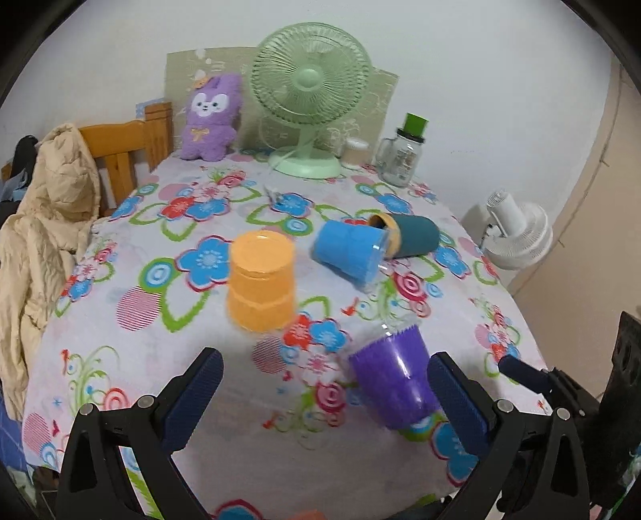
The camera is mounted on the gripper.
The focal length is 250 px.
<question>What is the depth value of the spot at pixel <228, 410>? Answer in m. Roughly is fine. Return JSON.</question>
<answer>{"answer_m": 0.17}</answer>
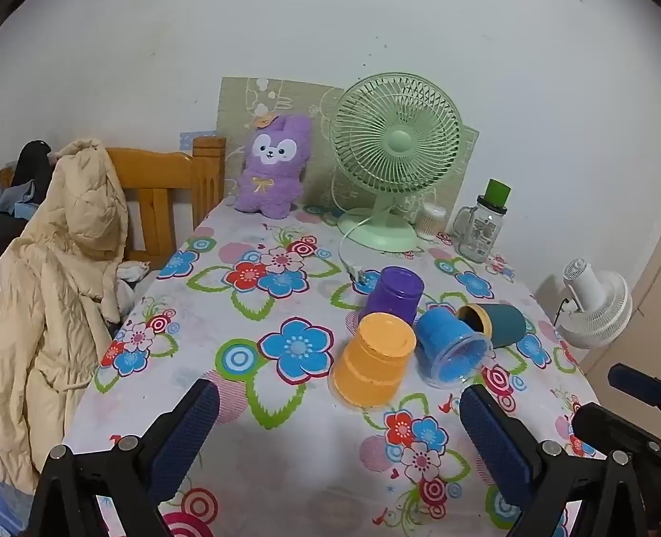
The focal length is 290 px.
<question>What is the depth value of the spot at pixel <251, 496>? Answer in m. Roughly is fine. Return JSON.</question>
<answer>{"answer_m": 0.17}</answer>
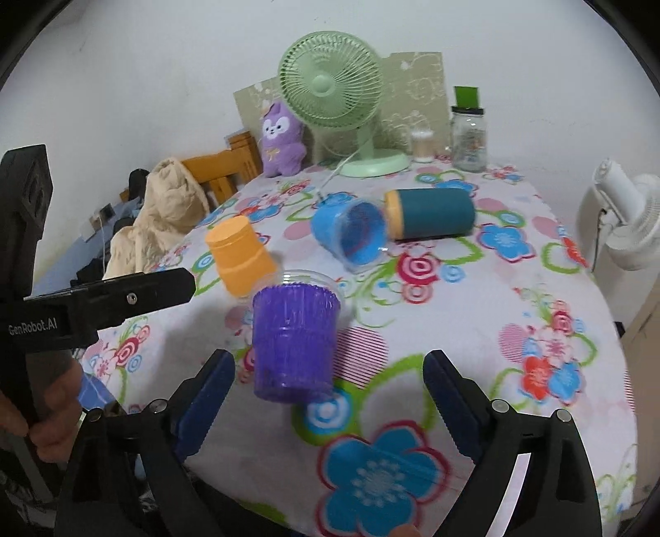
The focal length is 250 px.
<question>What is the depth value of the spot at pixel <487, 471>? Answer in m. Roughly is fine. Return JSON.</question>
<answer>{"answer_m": 0.04}</answer>
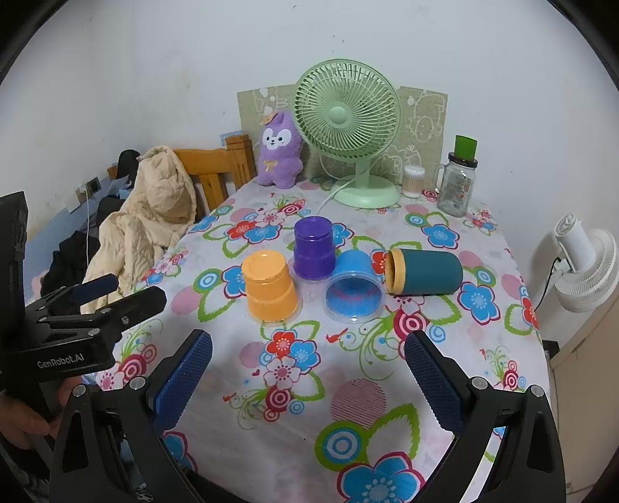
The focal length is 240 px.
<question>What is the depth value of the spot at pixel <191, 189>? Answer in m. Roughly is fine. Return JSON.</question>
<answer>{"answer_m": 0.80}</answer>
